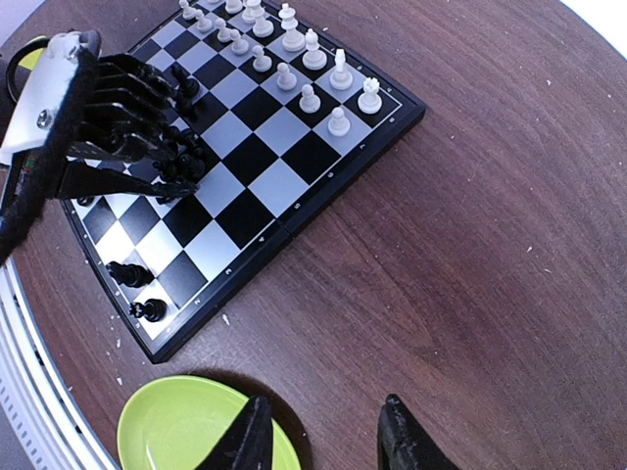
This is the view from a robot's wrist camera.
Query: The spot at pixel x=433, y=78 is how far from the camera?
Result: 10.1 in
Query: The spot at pixel x=220, y=266 is how far from the camera?
Result: 8.7 in
Query: What distance is the spot at pixel x=202, y=434 from the camera at?
Result: 8.2 in
Query: the camera and the spot at pixel x=106, y=251 more than 5.6 in apart?
Result: Yes
Query: How far off is the spot at pixel x=61, y=98 from whoever took this picture?
Result: 3.1 in
Query: How far back from the lens is the spot at pixel x=365, y=332?
Result: 8.6 in
Query: depth of the spot at pixel x=360, y=339
Result: 8.6 in
Query: Between the spot at pixel x=106, y=251 and the spot at pixel x=61, y=98, what's the distance?
Result: 7.4 in
